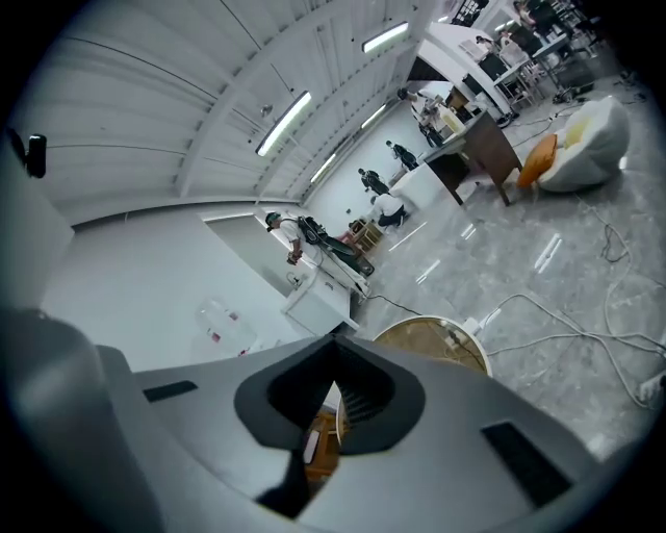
How far off is pixel (253, 336) from whoever took this picture? [cm]
103 cm
What's the distance from my viewpoint to pixel (389, 168)? [cm]
442 cm
how far between pixel (315, 184) and pixel (253, 336)
[cm]
490 cm
How far is pixel (359, 201) to pixel (388, 305)? [cm]
404 cm
